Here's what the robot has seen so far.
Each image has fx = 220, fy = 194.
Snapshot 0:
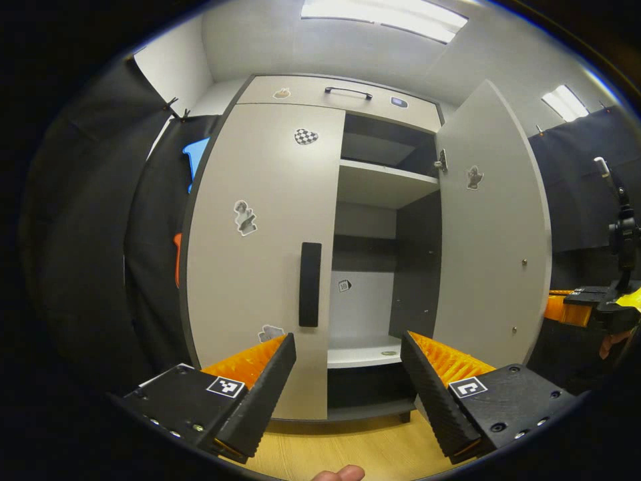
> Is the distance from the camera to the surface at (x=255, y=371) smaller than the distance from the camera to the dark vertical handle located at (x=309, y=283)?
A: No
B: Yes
B
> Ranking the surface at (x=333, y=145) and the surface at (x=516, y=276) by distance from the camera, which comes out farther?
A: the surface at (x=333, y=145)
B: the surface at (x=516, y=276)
A
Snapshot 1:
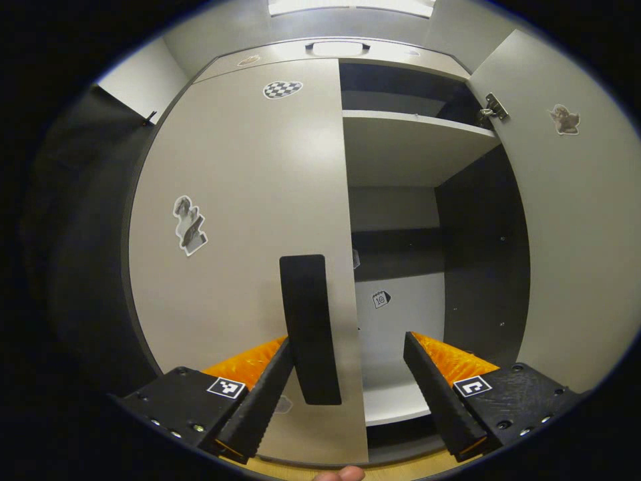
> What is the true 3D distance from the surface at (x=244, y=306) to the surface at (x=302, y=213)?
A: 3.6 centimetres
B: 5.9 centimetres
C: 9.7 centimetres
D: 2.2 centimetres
C
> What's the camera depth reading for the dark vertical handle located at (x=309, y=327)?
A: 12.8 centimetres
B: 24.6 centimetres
A
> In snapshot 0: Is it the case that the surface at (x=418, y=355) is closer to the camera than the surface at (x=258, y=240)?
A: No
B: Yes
B
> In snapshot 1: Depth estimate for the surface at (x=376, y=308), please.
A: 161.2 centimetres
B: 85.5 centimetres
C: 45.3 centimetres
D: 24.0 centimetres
C
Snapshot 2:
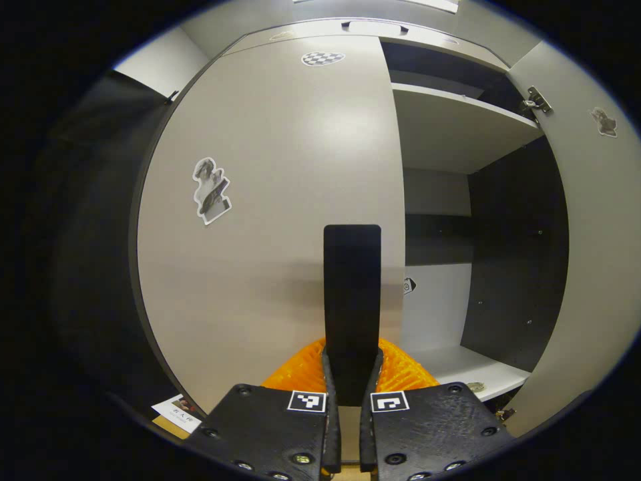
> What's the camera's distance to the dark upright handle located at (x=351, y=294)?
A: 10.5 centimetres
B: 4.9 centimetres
A
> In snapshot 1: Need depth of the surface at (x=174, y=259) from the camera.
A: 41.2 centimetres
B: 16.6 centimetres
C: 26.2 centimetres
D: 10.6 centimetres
B
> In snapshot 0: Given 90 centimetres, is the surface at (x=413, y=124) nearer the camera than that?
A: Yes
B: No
A
